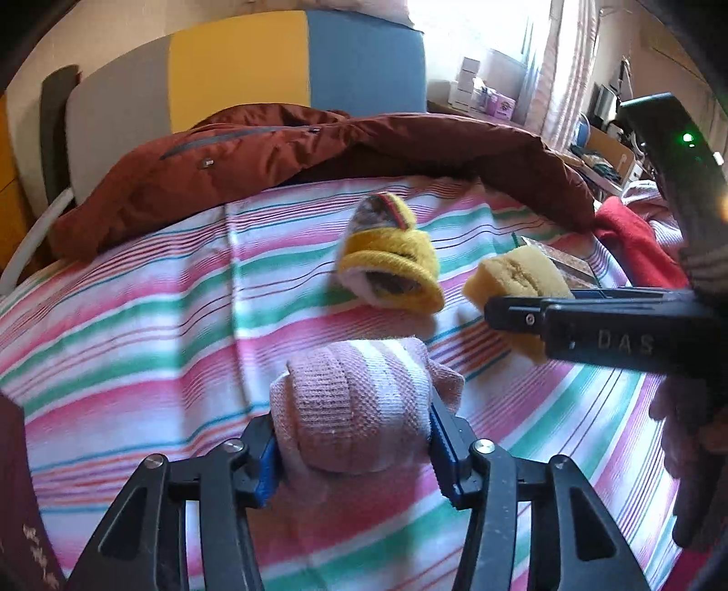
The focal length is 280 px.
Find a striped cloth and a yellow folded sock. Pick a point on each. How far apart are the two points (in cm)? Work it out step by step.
Striped cloth: pixel (137, 318), depth ≈ 14.8 cm
Yellow folded sock: pixel (391, 268), depth ≈ 14.5 cm
Difference in the image plane ≈ 17.0 cm
Depth difference = 14.8 - 14.5 = 0.3 cm
Distance = sqrt(difference in the image plane^2 + depth difference^2) = sqrt(17.0^2 + 0.3^2) = 17.0 cm
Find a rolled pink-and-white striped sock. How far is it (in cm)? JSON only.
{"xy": [355, 396], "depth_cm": 8.7}
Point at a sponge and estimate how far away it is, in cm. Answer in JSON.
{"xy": [514, 277], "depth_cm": 14.7}
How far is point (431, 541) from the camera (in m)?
0.09
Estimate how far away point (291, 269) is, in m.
0.18
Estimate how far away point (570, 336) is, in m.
0.08
